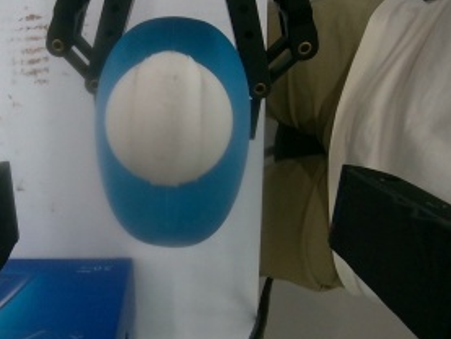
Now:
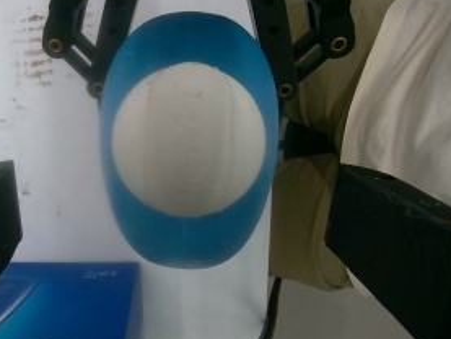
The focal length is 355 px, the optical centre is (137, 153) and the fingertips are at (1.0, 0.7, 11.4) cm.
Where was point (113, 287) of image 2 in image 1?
[106, 281]
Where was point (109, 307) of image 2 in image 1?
[103, 299]
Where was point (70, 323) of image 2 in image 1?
[64, 313]
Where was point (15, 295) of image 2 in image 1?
[9, 288]
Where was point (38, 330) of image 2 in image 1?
[31, 319]
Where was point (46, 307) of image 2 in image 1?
[40, 299]
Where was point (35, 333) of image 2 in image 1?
[27, 322]
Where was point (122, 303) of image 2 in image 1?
[116, 296]
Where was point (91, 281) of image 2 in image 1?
[85, 275]
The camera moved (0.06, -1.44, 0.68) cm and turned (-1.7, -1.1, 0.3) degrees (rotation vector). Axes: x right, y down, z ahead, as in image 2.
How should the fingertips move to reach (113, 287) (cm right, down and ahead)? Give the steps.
In image 1: (106, 281)
Lens distortion: small
Without the rotation = (106, 281) rotated by (1.7, 1.1, -0.3) degrees = (114, 269)
Parallax in y = 269 - 287 = -18 px
Pixels from centre = 269 - 153 = 116 px
Depth = (focal length * move down - pixels from centre * move ahead) / parallax = (355 * (-1.44) - 116 * 0.68) / (-18) = (-511.2 - 78.88) / (-18) = -590.08 / (-18) = 32.8 cm
Right of the camera = (x - centre x) * depth / focal length = (113 - 137) * 32.8 / 355 = -2.2 cm
Down from the camera = (y - centre y) * depth / focal length = (287 - 153) * 32.8 / 355 = 12.4 cm
From the fingertips = (right, down, depth) - fingertips = (-2.2, 12.4, 32.8) - (1.0, 0.7, 11.4) = (-3.2, 11.7, 21.4) cm
Between the fingers? no
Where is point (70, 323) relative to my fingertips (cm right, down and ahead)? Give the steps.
In image 1: (64, 313)
Lens distortion: small
Without the rotation = (64, 313) rotated by (1.7, 1.1, -0.3) degrees = (73, 300)
Parallax in y = 300 - 323 = -23 px
Pixels from centre = 300 - 153 = 147 px
Depth = (focal length * move down - pixels from centre * move ahead) / parallax = (355 * (-1.44) - 147 * 0.68) / (-23) = (-511.2 - 99.96) / (-23) = -611.16 / (-23) = 26.6 cm
Right of the camera = (x - centre x) * depth / focal length = (70 - 137) * 26.6 / 355 = -5.0 cm
Down from the camera = (y - centre y) * depth / focal length = (323 - 153) * 26.6 / 355 = 12.7 cm
From the fingertips = (right, down, depth) - fingertips = (-5.0, 12.7, 26.6) - (1.0, 0.7, 11.4) = (-6.0, 12.0, 15.2) cm
Between the fingers? no
